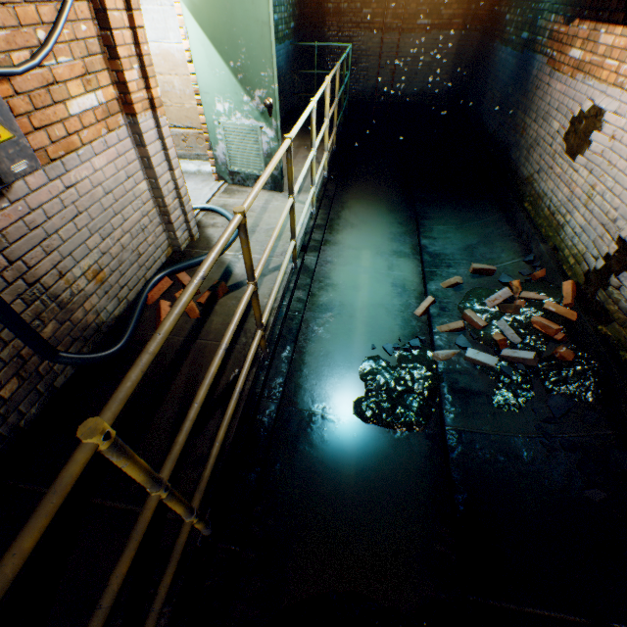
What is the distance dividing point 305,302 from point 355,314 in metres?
0.70

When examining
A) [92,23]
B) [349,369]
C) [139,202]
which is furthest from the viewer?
[349,369]

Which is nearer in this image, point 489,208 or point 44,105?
point 44,105

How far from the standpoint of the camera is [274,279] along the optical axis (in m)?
3.24

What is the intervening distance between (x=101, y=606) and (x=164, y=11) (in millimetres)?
5458

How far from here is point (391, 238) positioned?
558 centimetres

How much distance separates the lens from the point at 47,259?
212cm

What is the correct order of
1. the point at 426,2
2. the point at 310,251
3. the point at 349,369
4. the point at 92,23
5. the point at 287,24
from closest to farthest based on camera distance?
1. the point at 92,23
2. the point at 349,369
3. the point at 310,251
4. the point at 287,24
5. the point at 426,2

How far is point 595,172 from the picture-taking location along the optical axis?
11.4 feet

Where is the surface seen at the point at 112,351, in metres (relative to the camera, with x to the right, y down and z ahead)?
(-1.55, 0.29, 2.41)

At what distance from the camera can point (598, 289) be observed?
321cm

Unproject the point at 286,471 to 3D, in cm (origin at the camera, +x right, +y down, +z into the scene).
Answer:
(-25, 145, 288)

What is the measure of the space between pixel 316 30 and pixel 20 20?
9.13m

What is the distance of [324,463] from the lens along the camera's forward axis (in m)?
2.93

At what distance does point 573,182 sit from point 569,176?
14 cm

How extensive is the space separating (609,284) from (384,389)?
95.2 inches

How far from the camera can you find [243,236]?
1.81 meters

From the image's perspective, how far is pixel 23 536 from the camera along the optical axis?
701 mm

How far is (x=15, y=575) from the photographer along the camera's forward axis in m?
0.67

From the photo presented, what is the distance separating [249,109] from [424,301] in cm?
335

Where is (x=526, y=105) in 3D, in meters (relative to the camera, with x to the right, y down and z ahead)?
(3.56, -3.48, 5.23)

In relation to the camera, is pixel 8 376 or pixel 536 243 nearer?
pixel 8 376

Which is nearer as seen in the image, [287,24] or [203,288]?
[203,288]
